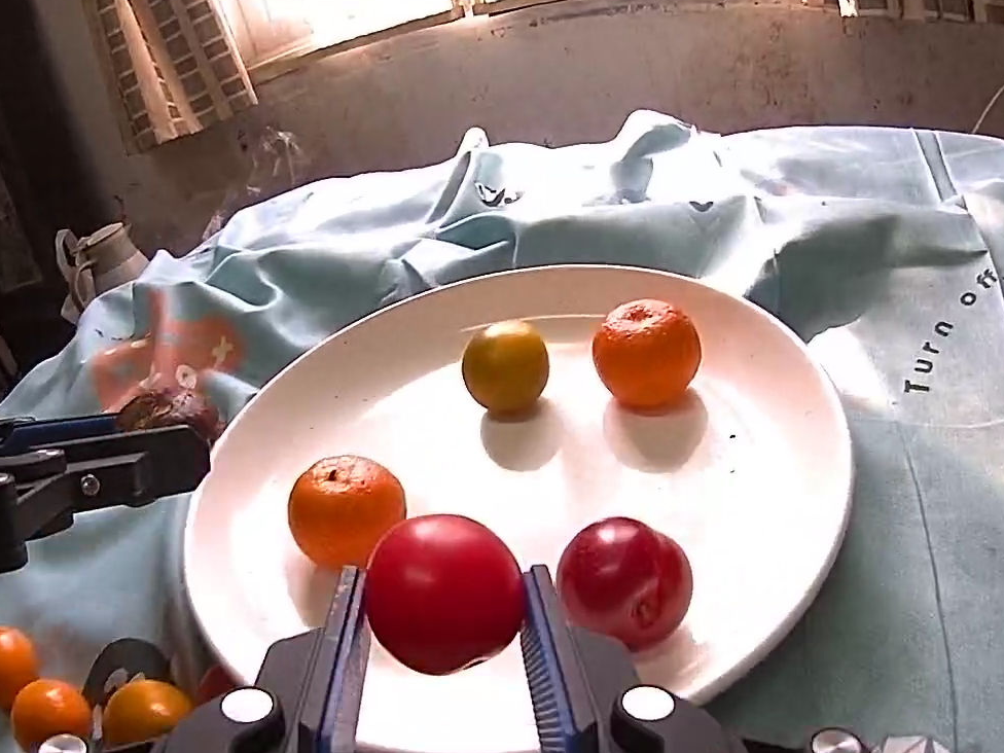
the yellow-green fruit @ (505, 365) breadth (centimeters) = 4
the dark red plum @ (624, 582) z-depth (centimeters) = 16
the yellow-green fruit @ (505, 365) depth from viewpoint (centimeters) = 27
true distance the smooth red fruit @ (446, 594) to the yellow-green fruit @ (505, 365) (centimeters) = 17
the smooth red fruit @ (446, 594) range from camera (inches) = 4
